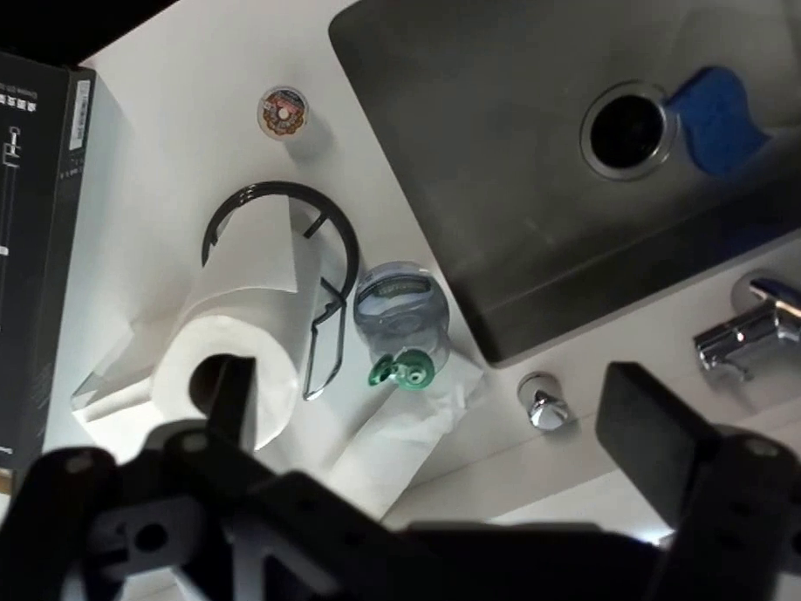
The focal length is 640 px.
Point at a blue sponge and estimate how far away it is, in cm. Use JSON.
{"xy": [708, 103], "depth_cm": 72.4}
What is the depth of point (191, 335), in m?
0.360
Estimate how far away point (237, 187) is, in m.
0.657
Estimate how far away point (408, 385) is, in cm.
49.1
